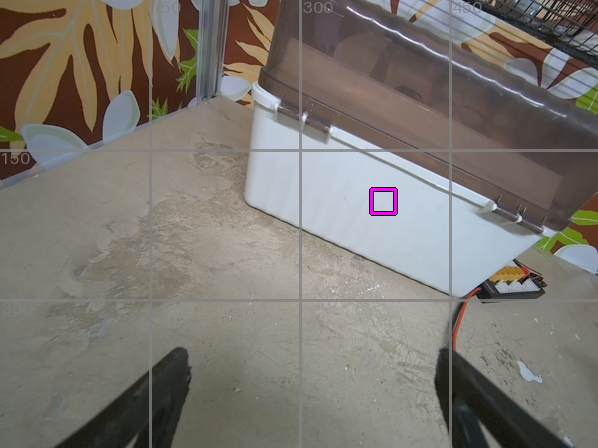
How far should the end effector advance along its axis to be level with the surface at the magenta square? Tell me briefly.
About 18.2 cm, forward only.
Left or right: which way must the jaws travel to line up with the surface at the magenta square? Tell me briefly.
From what I can see, right.
